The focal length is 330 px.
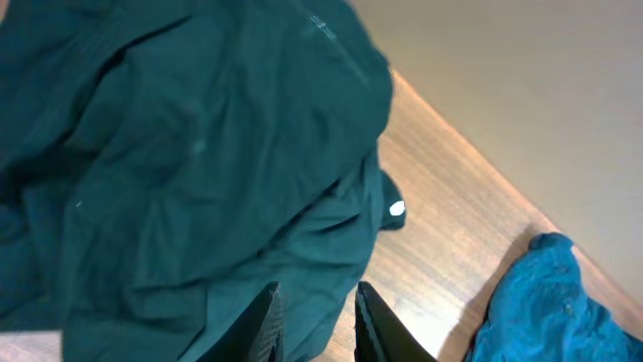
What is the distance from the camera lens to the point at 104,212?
0.247 m

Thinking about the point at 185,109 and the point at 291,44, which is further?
the point at 291,44

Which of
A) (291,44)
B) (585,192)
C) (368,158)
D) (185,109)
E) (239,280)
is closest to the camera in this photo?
(185,109)

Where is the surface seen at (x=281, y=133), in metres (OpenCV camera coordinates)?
(-0.032, -0.038, 0.255)

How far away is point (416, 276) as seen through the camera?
1.412 feet

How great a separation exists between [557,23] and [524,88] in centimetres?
8.8

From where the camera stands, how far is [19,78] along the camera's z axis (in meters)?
0.237

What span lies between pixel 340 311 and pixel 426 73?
1.137 ft

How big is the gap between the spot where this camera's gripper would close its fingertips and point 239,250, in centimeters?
17.1

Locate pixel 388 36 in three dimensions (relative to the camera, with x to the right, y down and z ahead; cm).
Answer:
(9.3, -20.4, 45.7)

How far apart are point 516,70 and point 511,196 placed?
0.231 m

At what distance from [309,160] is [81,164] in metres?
0.175

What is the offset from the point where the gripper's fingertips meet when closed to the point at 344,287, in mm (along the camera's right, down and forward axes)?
(23, 72, 231)

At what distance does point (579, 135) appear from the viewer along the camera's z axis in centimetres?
42.7

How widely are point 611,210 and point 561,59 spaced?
281 mm

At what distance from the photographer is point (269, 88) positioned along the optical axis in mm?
249

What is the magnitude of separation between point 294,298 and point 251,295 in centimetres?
4.1

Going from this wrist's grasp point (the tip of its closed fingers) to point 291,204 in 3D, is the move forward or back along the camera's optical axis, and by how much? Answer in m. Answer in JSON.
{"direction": "forward", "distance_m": 0.164}

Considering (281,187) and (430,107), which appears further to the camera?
(430,107)

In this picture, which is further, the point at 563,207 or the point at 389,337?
the point at 563,207

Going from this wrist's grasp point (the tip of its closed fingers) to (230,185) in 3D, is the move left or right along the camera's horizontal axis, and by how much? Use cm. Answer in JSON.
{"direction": "left", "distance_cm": 6.8}

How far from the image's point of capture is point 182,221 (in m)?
0.251

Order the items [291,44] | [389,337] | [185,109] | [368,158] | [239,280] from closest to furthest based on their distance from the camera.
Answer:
[389,337] < [185,109] < [291,44] < [239,280] < [368,158]

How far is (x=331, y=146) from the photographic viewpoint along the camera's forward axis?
281mm

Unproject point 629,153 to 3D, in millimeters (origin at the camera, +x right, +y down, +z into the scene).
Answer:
(393, -36, 413)

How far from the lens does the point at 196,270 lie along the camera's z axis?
10.13 inches

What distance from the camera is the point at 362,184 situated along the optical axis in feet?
1.140
